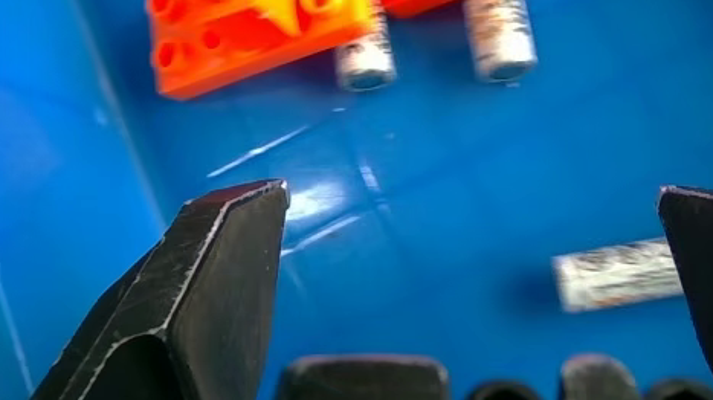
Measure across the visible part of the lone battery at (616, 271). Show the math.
Physical size ≈ 1.3 cm
Opposite edges: (612, 247), (622, 304)
Size in the image = √((622 − 612)² + (304 − 247)²) = 58 px
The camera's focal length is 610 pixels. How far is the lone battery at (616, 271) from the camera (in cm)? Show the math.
Distance from the camera = focal length × physical size ÷ size in the image = 610 × 1.3 ÷ 58 = 13.7 cm
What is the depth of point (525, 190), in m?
0.15
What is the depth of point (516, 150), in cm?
15.6
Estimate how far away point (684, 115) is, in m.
0.15
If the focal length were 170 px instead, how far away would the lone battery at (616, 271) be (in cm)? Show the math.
Distance from the camera = focal length × physical size ÷ size in the image = 170 × 1.3 ÷ 58 = 3.8 cm
